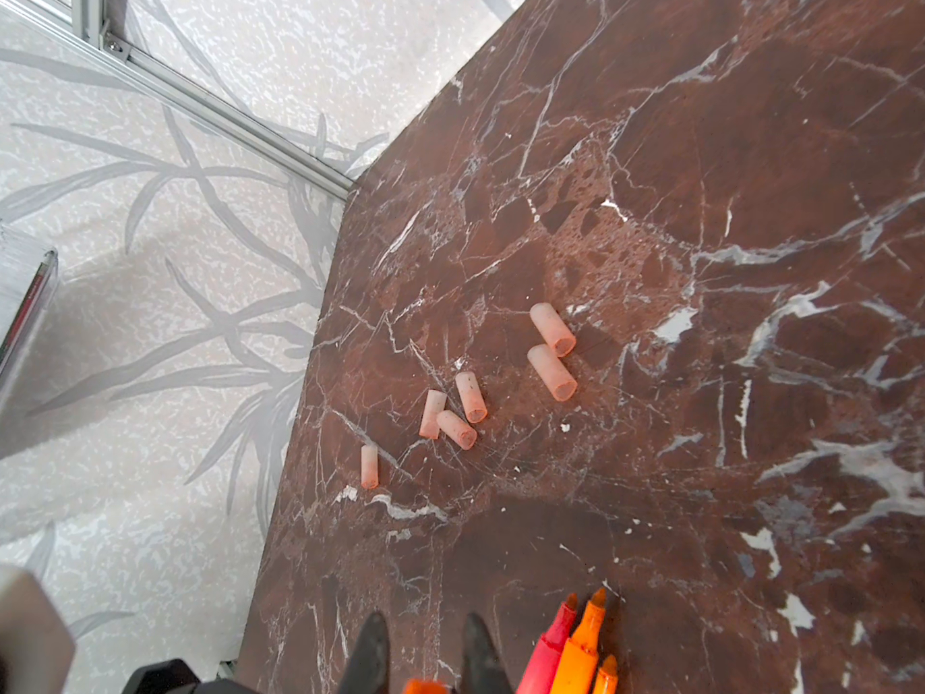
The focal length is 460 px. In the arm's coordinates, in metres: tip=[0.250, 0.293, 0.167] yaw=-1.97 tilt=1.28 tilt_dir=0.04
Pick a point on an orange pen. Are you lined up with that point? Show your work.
Orange pen: pixel (571, 686)
Where the gripper would land if lowered straight down: (412, 634)
Gap right in the image: about -0.078 m (measured parallel to the ground, though from here the point appears right of the landing spot)
Gap up in the image: about -0.007 m
Image right, in the arm's axes = (cos(yaw), sin(yaw)) = (cos(-1.97), sin(-1.97)) = (-0.389, -0.921)
Image up, in the arm's axes = (-sin(yaw), cos(yaw)) = (0.921, -0.389)
Move = gap right * image right + gap up * image up = -0.078 * (-0.389, -0.921) + (-0.007) * (0.921, -0.389) = (0.024, 0.075) m
Target = tip + move = (0.250, 0.293) + (0.024, 0.075) = (0.274, 0.368) m
Distance to move = sqrt(0.024^2 + 0.075^2) = 0.079 m
Lined up (within 0.02 m)? 0.079 >= 0.02, so no
